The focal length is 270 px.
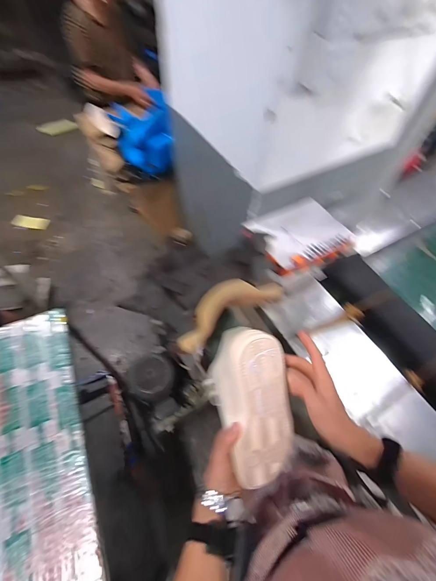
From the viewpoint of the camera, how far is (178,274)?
466mm

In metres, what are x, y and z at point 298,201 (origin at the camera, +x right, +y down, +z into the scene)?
(0.285, -0.316, 0.952)

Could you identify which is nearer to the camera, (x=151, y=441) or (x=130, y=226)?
(x=151, y=441)

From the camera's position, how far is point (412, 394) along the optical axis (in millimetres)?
744

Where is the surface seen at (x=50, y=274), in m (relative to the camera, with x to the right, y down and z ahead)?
(-1.114, -0.107, 1.781)

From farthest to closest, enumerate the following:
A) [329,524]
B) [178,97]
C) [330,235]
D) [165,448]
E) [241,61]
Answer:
[165,448]
[178,97]
[330,235]
[241,61]
[329,524]

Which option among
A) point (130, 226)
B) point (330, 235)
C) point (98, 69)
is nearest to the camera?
point (330, 235)

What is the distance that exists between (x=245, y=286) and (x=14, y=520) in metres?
0.698

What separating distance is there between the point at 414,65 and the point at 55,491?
128.0cm

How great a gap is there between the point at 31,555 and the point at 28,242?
188.5 centimetres

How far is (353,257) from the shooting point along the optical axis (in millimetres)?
930

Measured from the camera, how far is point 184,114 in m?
1.011

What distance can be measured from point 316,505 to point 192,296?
1.329 ft

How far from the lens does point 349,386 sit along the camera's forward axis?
766 millimetres

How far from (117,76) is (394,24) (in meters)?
1.657

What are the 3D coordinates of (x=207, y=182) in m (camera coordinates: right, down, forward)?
(-0.048, -0.507, 1.255)

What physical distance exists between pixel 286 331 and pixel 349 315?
0.686ft

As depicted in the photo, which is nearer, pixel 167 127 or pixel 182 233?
pixel 182 233

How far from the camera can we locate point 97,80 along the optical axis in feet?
4.976

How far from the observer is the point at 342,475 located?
51.0 cm

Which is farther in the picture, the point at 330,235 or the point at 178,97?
the point at 178,97

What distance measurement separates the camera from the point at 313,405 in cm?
39.0

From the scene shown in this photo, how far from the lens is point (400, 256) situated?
41.21 inches
